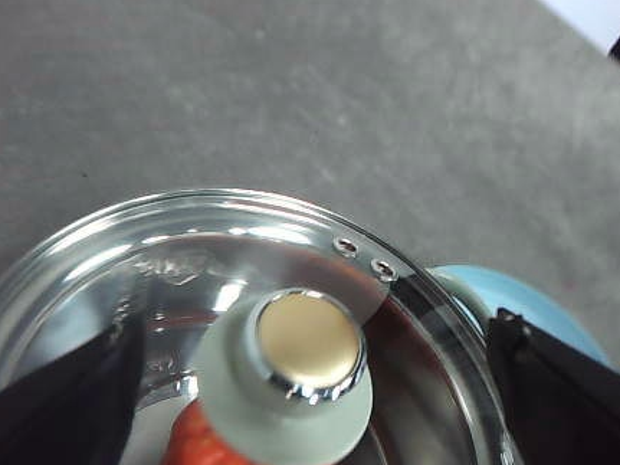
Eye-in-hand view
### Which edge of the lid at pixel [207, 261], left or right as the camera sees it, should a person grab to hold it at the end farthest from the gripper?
left

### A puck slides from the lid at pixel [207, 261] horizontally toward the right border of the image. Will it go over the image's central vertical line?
yes

